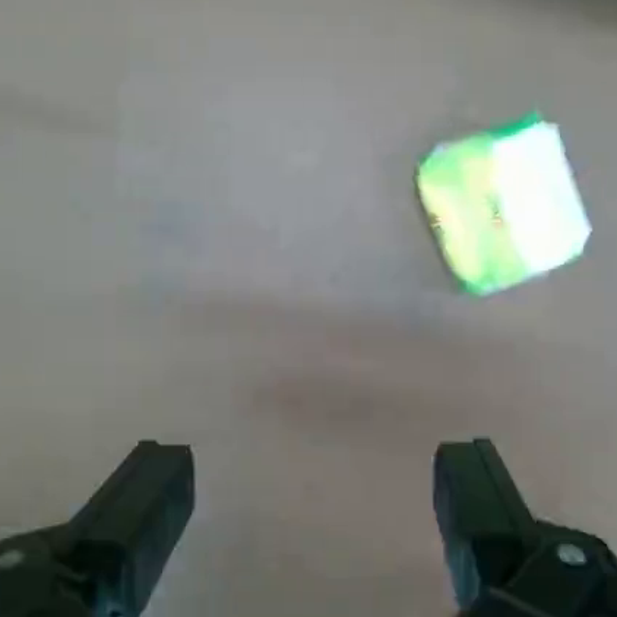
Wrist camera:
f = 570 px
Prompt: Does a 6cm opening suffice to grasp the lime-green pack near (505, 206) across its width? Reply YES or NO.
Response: NO

